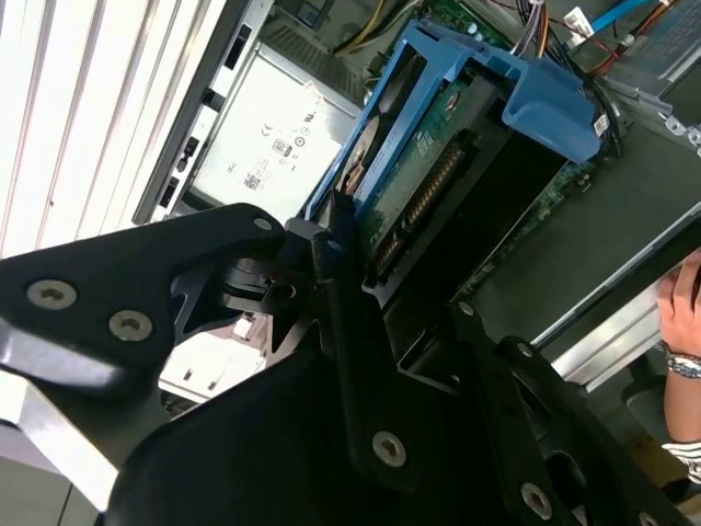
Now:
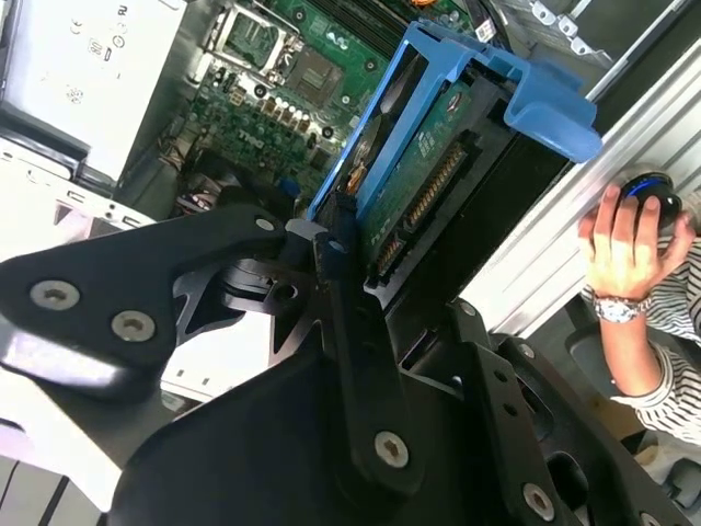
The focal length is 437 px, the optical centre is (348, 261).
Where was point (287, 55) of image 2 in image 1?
hidden
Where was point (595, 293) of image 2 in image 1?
[669, 348]
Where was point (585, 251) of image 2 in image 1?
[664, 310]
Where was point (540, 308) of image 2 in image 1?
[610, 361]
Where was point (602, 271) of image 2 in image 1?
[681, 330]
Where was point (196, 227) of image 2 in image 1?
on the gripper
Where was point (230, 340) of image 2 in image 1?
hidden
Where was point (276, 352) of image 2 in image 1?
on the gripper
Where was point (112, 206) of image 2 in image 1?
hidden
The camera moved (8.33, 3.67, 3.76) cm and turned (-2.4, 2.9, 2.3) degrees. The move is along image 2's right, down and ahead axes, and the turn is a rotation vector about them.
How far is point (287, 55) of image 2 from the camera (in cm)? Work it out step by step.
Match in image 1: hidden, so can't triangulate
Estimated depth: about 38.8 cm
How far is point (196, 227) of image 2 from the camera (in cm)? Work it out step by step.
Match in image 1: it moves with the camera, so can't triangulate
Estimated depth: about 9.7 cm
